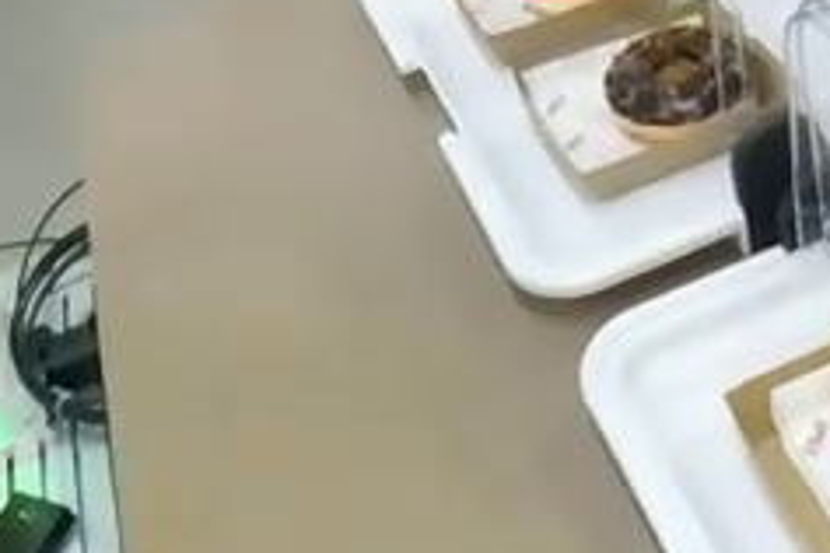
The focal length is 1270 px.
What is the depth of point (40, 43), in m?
3.062
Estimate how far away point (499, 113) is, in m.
0.807
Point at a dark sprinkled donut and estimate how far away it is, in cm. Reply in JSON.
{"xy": [677, 78], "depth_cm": 74.2}
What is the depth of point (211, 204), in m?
0.849
